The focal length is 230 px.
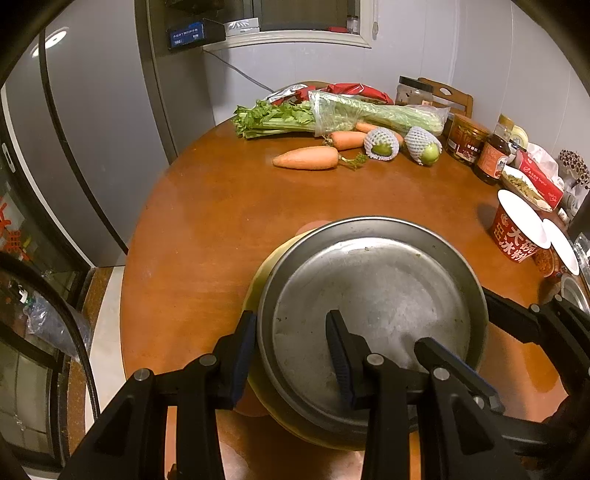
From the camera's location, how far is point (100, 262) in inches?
41.82

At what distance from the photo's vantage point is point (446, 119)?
33.1cm

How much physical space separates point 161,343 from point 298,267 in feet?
0.414

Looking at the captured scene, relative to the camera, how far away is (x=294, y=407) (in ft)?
0.306

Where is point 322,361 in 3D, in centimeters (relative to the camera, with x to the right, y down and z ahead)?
(1.7, 5.8, 11.7)

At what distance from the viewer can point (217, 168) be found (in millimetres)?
306

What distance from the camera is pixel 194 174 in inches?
11.88

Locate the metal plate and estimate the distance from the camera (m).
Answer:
(372, 307), 0.131 m

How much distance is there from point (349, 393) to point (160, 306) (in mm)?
170

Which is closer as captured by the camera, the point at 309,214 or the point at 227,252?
the point at 227,252

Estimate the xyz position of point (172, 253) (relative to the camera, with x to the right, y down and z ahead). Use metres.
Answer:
(-0.122, -0.004, 0.207)

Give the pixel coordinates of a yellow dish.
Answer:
[258, 284]

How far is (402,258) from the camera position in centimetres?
14.4

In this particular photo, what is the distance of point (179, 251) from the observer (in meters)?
0.209

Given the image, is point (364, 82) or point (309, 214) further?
point (364, 82)

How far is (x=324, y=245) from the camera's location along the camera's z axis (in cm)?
15.0

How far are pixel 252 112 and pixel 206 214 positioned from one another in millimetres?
204

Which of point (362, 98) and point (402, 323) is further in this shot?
point (362, 98)

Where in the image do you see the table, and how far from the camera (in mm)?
(207, 222), 234 mm

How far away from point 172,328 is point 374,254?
0.165 metres
